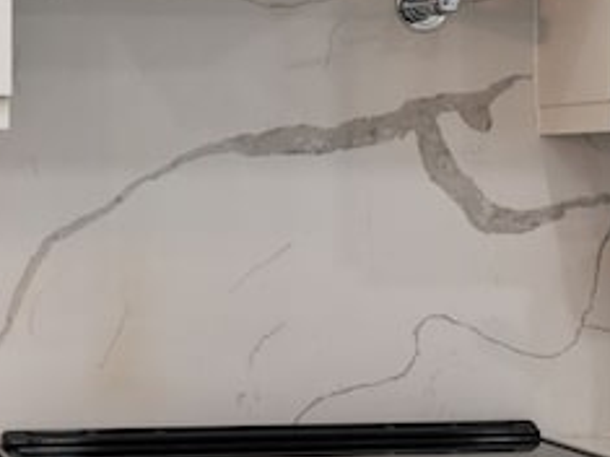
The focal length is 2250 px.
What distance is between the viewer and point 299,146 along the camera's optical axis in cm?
312

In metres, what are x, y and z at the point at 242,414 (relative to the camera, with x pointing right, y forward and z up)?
(-0.09, 3.10, -0.26)

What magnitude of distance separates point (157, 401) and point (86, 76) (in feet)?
1.48

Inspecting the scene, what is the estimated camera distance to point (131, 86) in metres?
3.07

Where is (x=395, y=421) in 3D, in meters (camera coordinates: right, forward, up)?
(0.13, 3.15, -0.27)

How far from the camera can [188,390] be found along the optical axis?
121 inches

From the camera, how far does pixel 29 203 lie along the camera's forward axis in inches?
120

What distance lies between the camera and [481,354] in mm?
3180

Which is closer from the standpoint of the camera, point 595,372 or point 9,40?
point 9,40

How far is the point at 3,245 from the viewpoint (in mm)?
3032

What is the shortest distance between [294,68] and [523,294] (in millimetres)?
458

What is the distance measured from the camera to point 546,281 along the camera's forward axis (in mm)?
3200

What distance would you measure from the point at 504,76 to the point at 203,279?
52 centimetres

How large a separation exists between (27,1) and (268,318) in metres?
0.54

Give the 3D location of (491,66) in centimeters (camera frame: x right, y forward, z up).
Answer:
(26, 318, 23)

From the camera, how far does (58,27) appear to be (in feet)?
9.97

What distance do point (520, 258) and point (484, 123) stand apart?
7.8 inches

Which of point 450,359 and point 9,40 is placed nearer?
point 9,40

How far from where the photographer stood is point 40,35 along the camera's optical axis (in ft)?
9.95

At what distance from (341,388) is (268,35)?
1.64ft
